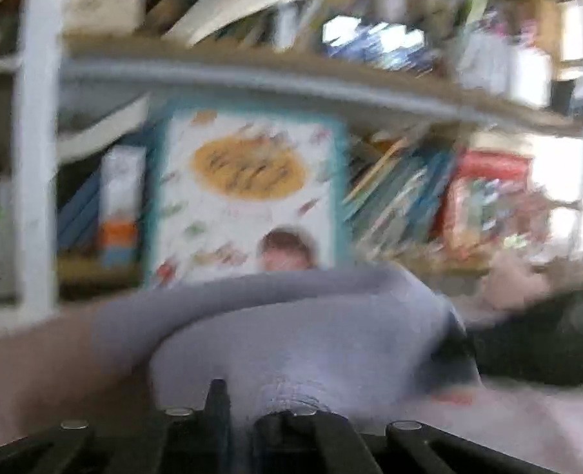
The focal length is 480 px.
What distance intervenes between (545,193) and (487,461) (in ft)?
3.051

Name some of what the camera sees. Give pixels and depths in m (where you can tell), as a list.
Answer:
- shelf (309, 85): 0.725 m
- lavender garment (284, 336)

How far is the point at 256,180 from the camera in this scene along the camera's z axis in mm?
600

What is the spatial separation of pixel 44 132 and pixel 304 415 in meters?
0.505

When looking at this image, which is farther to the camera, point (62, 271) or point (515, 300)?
point (515, 300)

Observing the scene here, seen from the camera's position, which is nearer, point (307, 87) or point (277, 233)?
point (277, 233)

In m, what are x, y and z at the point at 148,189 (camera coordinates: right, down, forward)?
(-0.175, -0.060, 0.573)

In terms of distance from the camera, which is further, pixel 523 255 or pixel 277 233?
pixel 523 255

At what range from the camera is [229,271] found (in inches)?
21.79

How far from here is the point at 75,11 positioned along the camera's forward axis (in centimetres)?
48.7

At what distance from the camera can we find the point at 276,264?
0.570 meters

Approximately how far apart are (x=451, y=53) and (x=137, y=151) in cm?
48.1

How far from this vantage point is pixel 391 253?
0.752 meters

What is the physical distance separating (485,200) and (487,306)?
0.762 feet

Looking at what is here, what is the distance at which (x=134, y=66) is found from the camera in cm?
63.0

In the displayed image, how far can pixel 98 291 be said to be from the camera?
1.910ft

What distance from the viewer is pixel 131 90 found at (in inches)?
29.03

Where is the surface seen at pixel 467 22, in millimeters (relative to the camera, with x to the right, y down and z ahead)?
(274, -331, 655)
